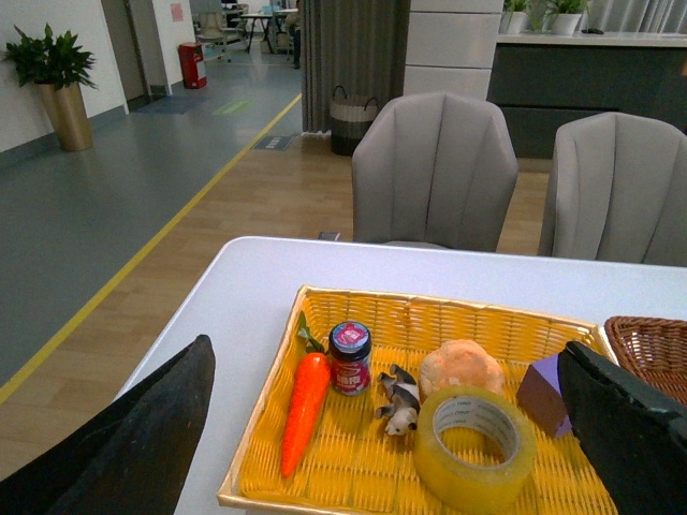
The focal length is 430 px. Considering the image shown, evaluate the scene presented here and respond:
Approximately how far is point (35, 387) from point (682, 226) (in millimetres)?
1980

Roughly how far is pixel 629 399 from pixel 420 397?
1.429ft

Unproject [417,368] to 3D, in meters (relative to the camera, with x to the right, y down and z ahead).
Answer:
(0.093, 0.131, 0.537)

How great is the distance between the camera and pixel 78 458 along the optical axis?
0.063 m

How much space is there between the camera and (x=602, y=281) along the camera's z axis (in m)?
0.741

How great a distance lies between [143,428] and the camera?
0.071 m

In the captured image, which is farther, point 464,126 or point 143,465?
point 464,126

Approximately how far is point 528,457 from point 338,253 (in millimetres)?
497

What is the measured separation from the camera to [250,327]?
0.629 metres

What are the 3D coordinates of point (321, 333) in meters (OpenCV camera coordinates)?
(-0.028, 0.091, 0.563)

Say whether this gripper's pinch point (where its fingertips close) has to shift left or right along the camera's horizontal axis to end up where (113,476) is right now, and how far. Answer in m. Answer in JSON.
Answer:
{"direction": "left", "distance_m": 0.043}

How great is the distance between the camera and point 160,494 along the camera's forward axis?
7.8 cm

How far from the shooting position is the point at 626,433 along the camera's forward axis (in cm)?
7.8

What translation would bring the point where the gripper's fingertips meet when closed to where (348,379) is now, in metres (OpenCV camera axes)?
(-0.003, 0.107, 0.375)

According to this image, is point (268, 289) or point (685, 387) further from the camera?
point (268, 289)

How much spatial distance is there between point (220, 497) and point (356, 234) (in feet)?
2.749

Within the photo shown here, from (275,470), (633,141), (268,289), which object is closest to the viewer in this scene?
(275,470)

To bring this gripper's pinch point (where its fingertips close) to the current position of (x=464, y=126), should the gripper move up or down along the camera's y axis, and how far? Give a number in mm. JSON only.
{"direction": "up", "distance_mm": 345}

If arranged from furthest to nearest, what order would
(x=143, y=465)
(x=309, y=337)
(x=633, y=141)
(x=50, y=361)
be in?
(x=50, y=361) > (x=633, y=141) > (x=309, y=337) > (x=143, y=465)

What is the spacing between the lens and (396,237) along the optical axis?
1.145 m

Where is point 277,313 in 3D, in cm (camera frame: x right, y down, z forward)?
(-10.0, 7.7, 65.6)

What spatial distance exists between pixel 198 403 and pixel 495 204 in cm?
102.0

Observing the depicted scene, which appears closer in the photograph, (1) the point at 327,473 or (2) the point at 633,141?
(1) the point at 327,473

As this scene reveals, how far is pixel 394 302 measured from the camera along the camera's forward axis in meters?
0.557

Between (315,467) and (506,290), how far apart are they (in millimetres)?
443

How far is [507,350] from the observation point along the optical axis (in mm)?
550

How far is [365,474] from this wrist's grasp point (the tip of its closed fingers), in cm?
36.7
